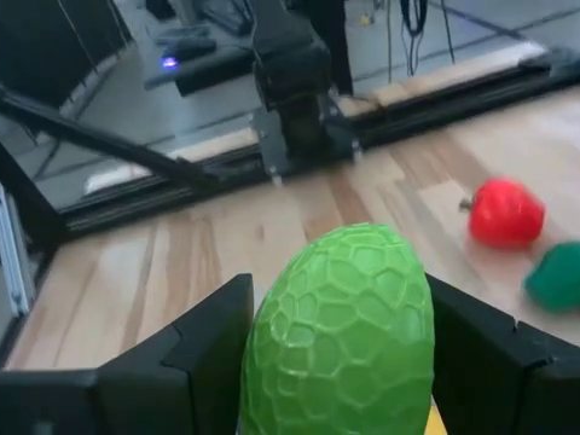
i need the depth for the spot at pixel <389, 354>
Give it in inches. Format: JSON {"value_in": 2.8}
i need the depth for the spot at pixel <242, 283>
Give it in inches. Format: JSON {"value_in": 3.8}
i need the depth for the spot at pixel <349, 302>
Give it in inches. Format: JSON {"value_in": 2.9}
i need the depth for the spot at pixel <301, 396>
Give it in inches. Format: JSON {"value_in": 2.8}
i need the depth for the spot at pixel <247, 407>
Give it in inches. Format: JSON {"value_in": 3.2}
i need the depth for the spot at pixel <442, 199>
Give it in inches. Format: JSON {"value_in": 16.0}
